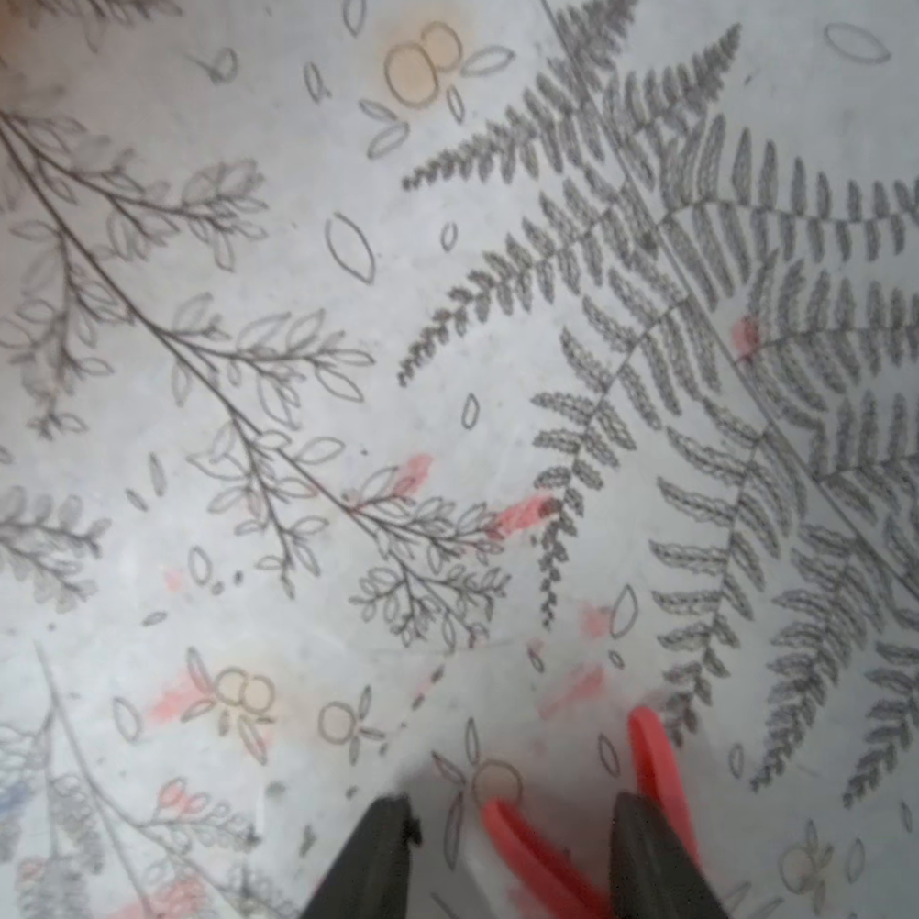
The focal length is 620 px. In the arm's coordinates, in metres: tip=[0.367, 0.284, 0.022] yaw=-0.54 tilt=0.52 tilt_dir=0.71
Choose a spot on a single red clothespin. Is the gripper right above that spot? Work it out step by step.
Single red clothespin: pixel (543, 872)
Spot straight below the gripper: (509, 818)
Error right in the image ≈ 0.005 m
Error up in the image ≈ -0.009 m
Image right, in the arm's axes = (cos(yaw), sin(yaw)) = (cos(-0.54), sin(-0.54)) = (0.858, -0.514)
Image up, in the arm's axes = (-sin(yaw), cos(yaw)) = (0.514, 0.858)
Move = error right * image right + error up * image up = 0.005 * (0.858, -0.514) + (-0.009) * (0.514, 0.858) = (0.000, -0.010) m
Goal = tip + move = (0.367, 0.284) + (0.000, -0.010) = (0.367, 0.274) m
Distance to move = sqrt(0.000^2 + (-0.010)^2) = 0.010 m
Lined up (within 0.02 m)? 0.010 < 0.02, so yes
